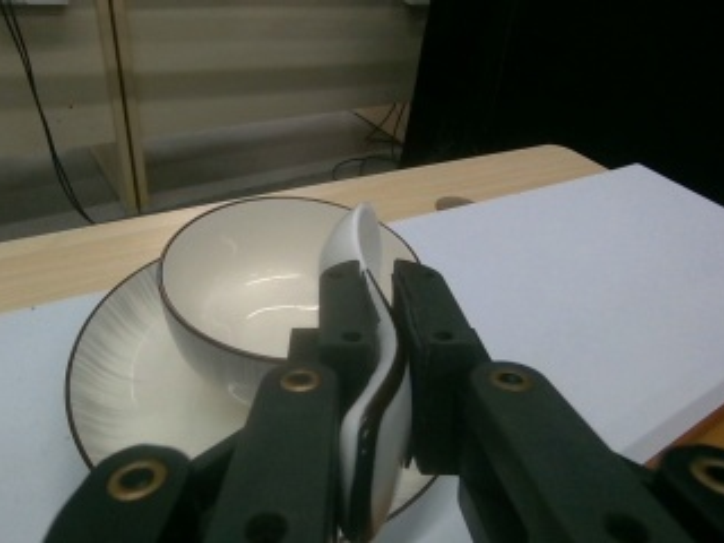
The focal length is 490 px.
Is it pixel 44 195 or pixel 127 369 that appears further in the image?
pixel 44 195

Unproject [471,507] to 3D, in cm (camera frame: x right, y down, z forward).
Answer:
(1.7, 3.6, 7.6)

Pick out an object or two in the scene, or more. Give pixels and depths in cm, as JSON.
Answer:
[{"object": "white ceramic spoon", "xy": [381, 351], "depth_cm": 8.3}]

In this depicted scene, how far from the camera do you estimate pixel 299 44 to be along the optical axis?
145.6 cm

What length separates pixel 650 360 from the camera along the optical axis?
0.315m

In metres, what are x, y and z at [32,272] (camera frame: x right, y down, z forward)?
(-0.220, 0.001, 0.313)

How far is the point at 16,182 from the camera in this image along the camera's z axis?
1.484m

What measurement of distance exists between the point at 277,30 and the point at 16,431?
1413 millimetres

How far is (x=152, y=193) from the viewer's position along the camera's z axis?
5.153 ft

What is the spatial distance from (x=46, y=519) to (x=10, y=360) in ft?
0.292

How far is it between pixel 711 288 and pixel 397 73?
1525 mm

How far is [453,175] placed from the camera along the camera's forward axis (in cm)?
52.3

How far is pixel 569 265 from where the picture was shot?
38.2 centimetres

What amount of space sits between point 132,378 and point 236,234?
0.086 metres

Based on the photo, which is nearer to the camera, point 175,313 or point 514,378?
point 514,378

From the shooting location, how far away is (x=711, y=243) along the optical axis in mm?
447

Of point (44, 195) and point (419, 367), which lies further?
point (44, 195)

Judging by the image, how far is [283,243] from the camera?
0.839 feet
